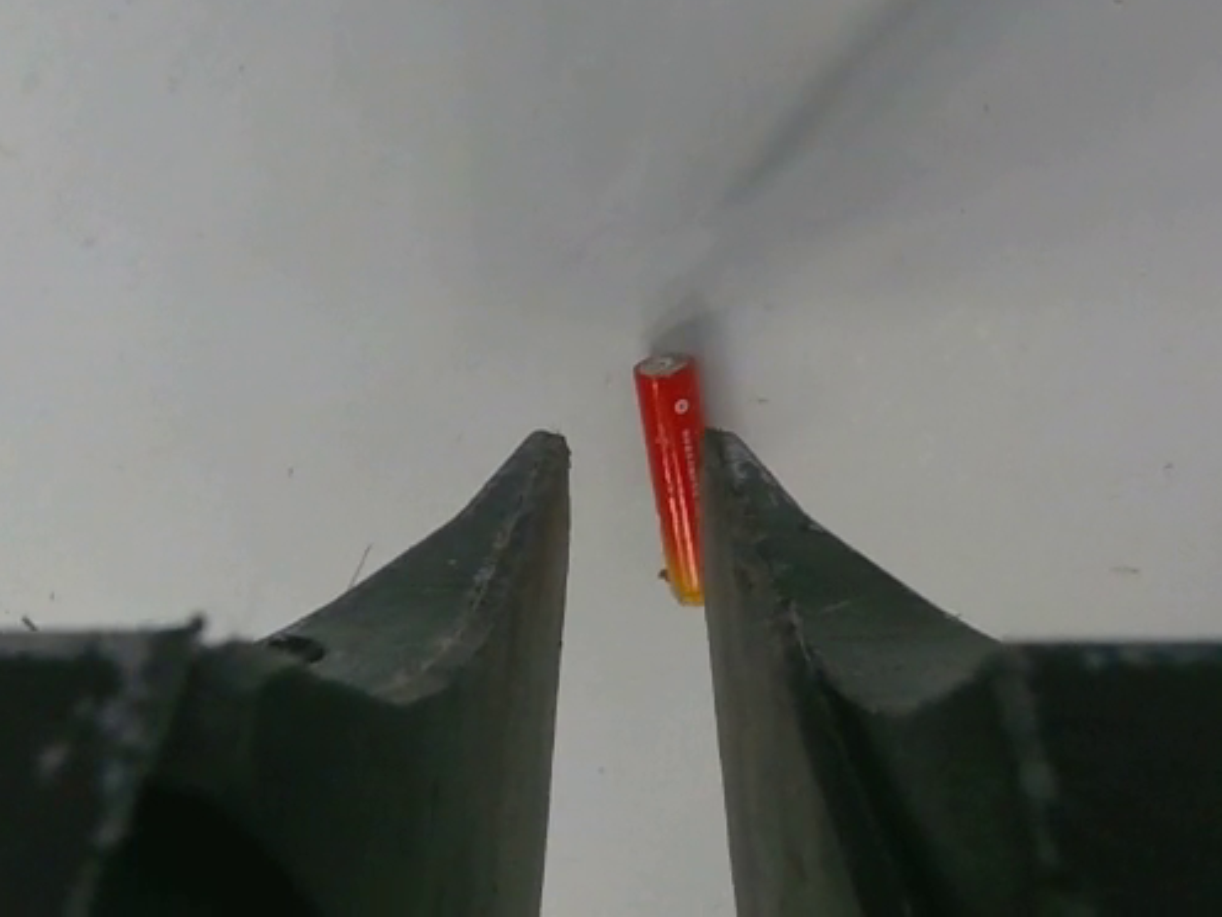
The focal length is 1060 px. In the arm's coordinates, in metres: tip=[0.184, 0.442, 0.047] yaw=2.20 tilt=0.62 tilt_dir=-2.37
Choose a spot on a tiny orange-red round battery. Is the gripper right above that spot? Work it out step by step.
Tiny orange-red round battery: at (666, 375)
Where the gripper would land: (646, 393)
Offset right in the image ≈ 0.003 m
Offset up in the image ≈ 0.004 m
Image right, in the arm's axes = (cos(yaw), sin(yaw)) = (cos(2.20), sin(2.20)) = (-0.589, 0.808)
Image up, in the arm's axes = (-sin(yaw), cos(yaw)) = (-0.808, -0.589)
Move = offset right * image right + offset up * image up = 0.003 * (-0.589, 0.808) + 0.004 * (-0.808, -0.589) = (-0.005, 0.000) m
New position = tip + move = (0.184, 0.442) + (-0.005, 0.000) = (0.179, 0.442) m
Distance to move = sqrt((-0.005)^2 + 0.000^2) = 0.005 m
Lined up (within 0.02 m)? 0.005 < 0.02, so yes
